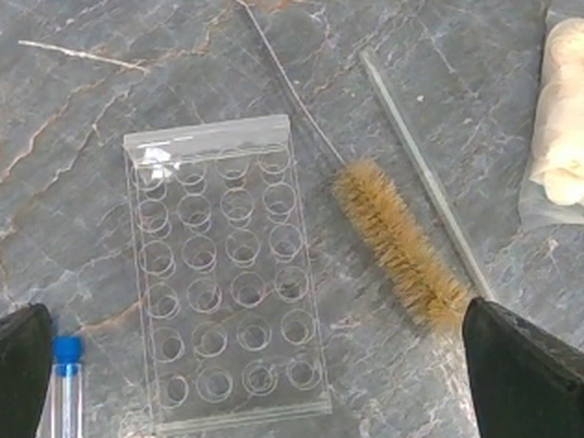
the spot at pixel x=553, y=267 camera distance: 351 millimeters.
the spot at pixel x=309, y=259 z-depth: 347 millimeters.
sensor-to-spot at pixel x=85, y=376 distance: 329 millimeters.
